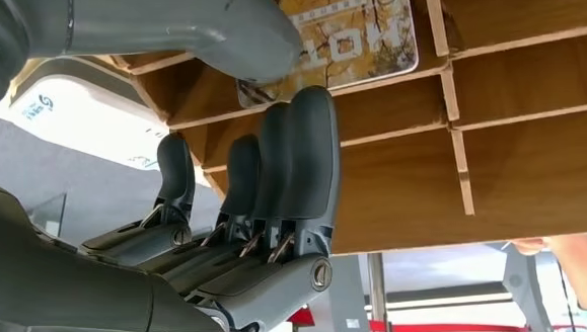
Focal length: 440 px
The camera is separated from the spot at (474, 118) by 16.3cm.
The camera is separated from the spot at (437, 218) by 20.5cm.
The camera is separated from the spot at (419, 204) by 21.0cm.
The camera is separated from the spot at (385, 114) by 17.4cm.
